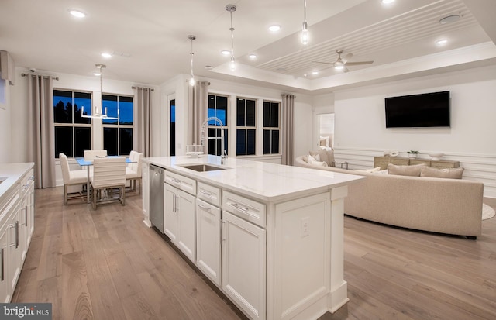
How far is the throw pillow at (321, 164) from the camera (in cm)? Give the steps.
Edge pixels: (311, 163), (327, 164)
True size ≈ 26.6 cm
Size in the image = √((327 − 311)² + (164 − 163)²) = 16 px
Focal length ≈ 260 px
Distance = focal length × true size / size in the image = 260 × 26.6 / 16 = 432.2 cm
